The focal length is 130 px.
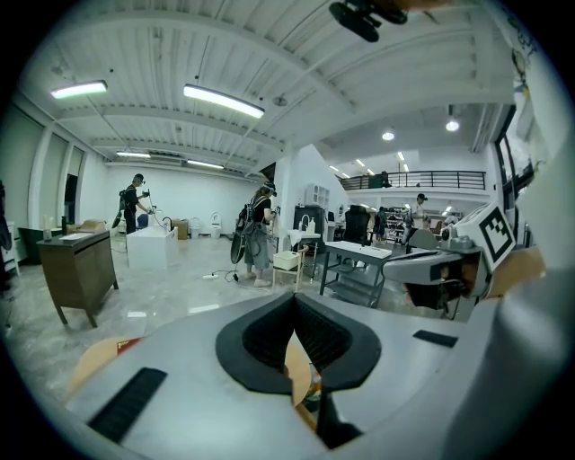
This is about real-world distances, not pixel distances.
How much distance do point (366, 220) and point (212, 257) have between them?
3411 millimetres

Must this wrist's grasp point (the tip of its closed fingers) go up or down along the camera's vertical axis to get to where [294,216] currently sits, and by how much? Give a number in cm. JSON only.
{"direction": "up", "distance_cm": 30.0}

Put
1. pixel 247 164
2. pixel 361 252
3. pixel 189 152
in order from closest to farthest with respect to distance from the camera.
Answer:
1. pixel 361 252
2. pixel 189 152
3. pixel 247 164

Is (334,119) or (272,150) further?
(272,150)

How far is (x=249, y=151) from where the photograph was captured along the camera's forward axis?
3.559m

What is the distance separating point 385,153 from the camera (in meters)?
5.329

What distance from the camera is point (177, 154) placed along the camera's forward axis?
3.269 metres

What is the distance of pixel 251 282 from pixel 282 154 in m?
3.105

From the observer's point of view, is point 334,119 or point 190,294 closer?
point 190,294

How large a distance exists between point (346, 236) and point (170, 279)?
3255 millimetres

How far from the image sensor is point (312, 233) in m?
2.352

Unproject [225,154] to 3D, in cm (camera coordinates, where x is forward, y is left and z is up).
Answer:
(362.8, 205.4, 226.2)

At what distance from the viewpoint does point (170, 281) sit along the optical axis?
4.862 feet

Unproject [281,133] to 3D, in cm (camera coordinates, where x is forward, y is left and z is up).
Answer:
(263.0, 22.2, 210.0)

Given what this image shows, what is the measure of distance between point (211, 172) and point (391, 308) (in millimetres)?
6071

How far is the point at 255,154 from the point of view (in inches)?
149.39

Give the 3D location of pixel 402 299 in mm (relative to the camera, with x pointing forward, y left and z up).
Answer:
(1215, -1311, -846)

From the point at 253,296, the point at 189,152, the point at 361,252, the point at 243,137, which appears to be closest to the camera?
the point at 361,252

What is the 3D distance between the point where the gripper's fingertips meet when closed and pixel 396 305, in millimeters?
1933

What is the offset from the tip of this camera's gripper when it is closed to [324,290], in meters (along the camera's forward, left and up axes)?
(1.823, -0.500, -0.908)

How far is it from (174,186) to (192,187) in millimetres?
655

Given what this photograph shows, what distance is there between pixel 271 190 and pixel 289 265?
1.041 metres

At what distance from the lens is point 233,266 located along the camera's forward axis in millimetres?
2467

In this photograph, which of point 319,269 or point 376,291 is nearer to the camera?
point 376,291

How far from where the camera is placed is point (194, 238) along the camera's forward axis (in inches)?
167.14

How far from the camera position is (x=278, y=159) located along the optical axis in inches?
137.89

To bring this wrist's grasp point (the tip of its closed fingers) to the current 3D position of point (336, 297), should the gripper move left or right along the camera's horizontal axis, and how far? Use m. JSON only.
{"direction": "right", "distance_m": 0.625}
